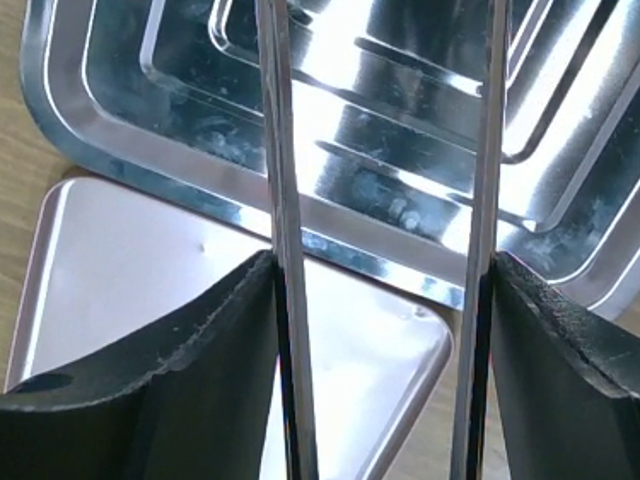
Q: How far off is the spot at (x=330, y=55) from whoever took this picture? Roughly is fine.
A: Around 24 cm
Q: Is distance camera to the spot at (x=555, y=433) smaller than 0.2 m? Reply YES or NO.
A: YES
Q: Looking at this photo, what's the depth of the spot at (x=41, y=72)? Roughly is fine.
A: Around 26 cm
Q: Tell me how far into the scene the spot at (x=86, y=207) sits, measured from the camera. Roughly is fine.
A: Around 29 cm
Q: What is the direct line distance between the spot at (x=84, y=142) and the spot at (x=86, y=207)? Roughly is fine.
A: Around 3 cm
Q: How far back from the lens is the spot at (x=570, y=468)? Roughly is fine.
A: Around 8 cm
